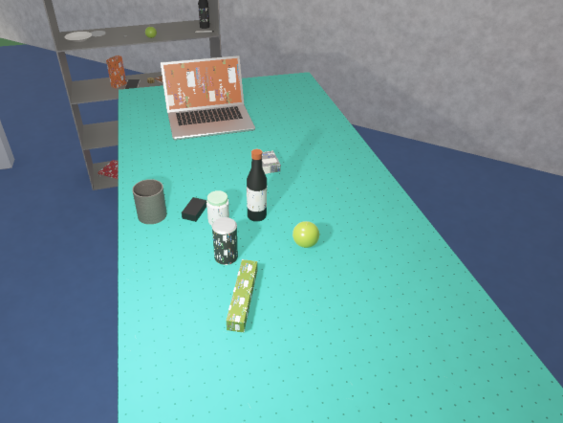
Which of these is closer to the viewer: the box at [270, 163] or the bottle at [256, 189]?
The bottle
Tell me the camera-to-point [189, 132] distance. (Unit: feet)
6.0 feet
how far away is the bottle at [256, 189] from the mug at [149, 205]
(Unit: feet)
1.0 feet
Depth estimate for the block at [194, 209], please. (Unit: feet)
4.7 feet
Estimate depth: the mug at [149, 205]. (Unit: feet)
4.5 feet
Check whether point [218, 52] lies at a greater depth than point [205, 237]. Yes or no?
Yes
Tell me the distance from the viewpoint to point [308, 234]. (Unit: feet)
4.3 feet
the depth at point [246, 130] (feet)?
6.1 feet
